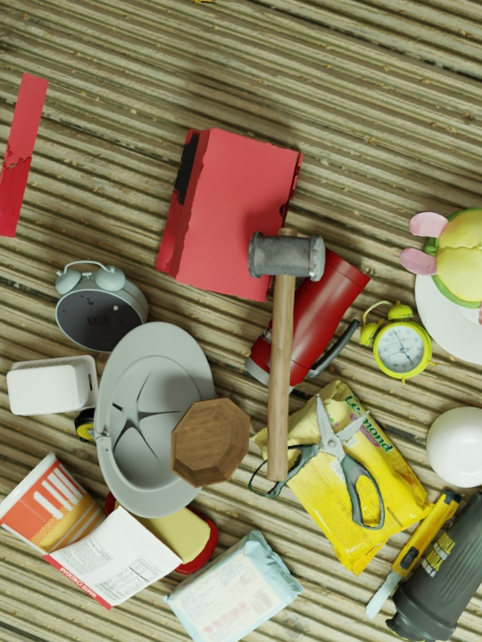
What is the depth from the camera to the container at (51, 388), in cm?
118.9
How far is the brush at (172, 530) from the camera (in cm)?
117.0
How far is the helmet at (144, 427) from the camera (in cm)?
114.3
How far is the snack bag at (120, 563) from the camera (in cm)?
112.4
